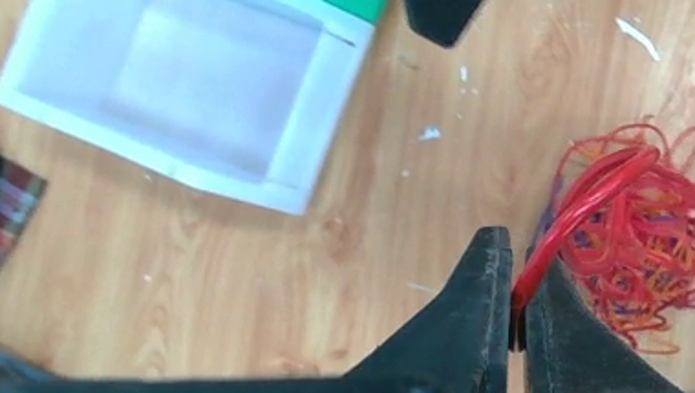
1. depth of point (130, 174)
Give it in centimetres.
Around 55.9 cm
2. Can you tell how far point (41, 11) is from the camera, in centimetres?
Around 49.2 cm
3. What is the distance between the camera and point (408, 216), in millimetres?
Around 485 mm
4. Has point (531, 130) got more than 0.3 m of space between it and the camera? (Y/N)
Y
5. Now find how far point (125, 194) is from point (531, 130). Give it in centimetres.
Around 27.2 cm
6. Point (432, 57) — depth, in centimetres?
Around 48.5 cm
